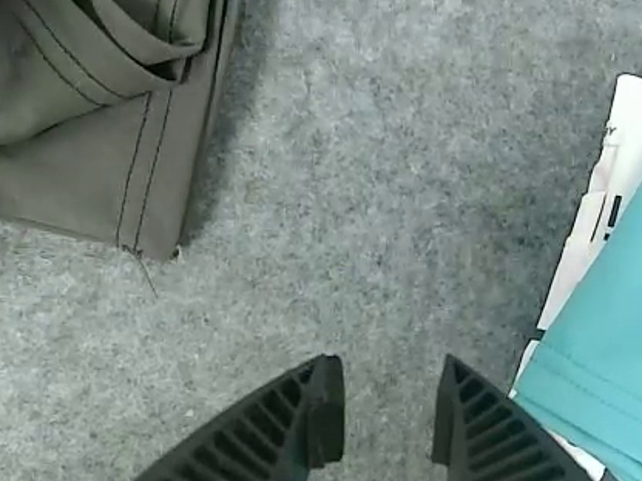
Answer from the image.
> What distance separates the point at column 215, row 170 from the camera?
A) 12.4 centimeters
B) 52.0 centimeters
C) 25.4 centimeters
C
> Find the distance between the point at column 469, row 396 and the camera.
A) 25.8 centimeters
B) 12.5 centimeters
B
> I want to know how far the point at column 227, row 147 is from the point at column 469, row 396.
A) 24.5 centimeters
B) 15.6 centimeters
B
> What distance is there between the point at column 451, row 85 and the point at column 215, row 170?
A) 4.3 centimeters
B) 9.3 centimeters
B
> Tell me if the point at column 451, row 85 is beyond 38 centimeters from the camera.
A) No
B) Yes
A
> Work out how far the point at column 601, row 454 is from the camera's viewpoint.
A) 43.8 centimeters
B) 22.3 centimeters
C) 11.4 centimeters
B
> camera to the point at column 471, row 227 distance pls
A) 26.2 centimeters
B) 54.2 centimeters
A
